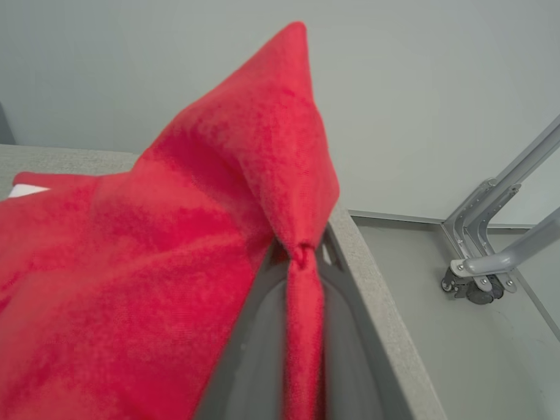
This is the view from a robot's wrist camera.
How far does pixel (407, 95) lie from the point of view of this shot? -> 505 mm
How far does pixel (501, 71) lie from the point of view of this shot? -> 480 mm
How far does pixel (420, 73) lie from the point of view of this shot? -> 479 mm
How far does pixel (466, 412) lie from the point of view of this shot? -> 498 mm
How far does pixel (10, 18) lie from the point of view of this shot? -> 358 mm
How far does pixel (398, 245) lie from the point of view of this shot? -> 669 mm
